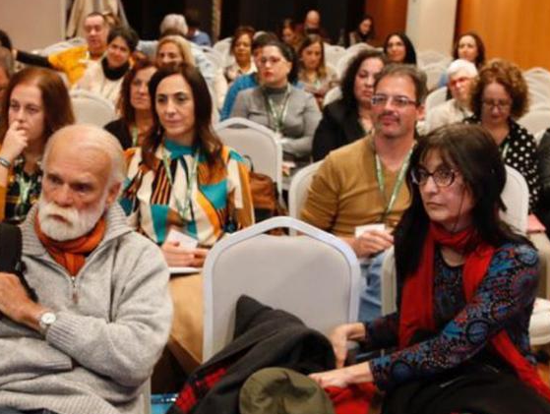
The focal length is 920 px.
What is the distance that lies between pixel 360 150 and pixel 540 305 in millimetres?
828

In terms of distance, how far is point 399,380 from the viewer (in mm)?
2314

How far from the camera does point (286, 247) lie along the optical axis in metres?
2.60

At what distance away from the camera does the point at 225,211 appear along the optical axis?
323cm

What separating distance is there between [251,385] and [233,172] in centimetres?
121

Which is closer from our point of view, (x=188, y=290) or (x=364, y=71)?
(x=188, y=290)

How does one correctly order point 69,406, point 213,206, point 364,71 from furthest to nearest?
point 364,71 → point 213,206 → point 69,406

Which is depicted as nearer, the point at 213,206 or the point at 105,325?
the point at 105,325

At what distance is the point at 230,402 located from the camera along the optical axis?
2201mm

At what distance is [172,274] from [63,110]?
707 millimetres

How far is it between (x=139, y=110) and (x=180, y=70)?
1.04 meters

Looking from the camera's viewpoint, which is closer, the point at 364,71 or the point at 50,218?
the point at 50,218

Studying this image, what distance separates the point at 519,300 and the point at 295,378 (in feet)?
1.90

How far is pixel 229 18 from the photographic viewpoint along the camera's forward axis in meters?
16.2

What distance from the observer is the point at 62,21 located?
10810 mm

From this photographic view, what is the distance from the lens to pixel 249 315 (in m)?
2.53

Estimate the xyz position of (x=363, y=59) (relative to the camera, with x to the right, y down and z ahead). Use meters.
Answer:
(0.44, -0.73, 4.57)

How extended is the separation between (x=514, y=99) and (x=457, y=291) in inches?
86.5

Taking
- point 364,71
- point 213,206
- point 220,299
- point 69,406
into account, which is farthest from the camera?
point 364,71

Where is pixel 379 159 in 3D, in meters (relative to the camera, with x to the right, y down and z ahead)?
(0.37, -0.17, 3.26)

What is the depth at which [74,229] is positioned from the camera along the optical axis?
229cm

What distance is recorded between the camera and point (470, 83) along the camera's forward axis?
465 cm

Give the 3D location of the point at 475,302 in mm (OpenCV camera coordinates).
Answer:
(489, 233, 2235)
